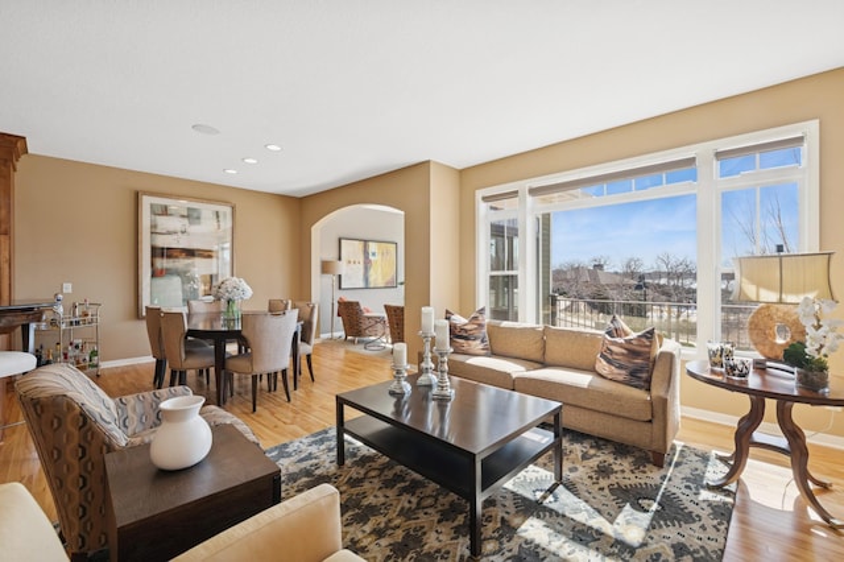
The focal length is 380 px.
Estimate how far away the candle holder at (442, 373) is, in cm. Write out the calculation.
Edges: (444, 350), (443, 400)
Real size ≈ 33.6 cm
Apparent size = sqrt((444 - 443)^2 + (400 - 350)^2) = 50 px
Distance = focal length * real size / apparent size = 380 * 33.6 / 50 = 255.4 cm
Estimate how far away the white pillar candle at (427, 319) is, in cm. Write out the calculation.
Edges: (427, 306), (427, 335)
Real size ≈ 18.9 cm
Apparent size = 335 - 306 = 29 px
Distance = focal length * real size / apparent size = 380 * 18.9 / 29 = 247.7 cm
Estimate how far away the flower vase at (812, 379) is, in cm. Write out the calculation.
Edges: (795, 379), (829, 382)
Real size ≈ 17.8 cm
Apparent size = sqrt((829 - 795)^2 + (382 - 379)^2) = 34 px
Distance = focal length * real size / apparent size = 380 * 17.8 / 34 = 198.9 cm
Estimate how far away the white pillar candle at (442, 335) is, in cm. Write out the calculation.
Edges: (442, 318), (442, 351)
Real size ≈ 21.0 cm
Apparent size = 351 - 318 = 33 px
Distance = focal length * real size / apparent size = 380 * 21.0 / 33 = 241.8 cm
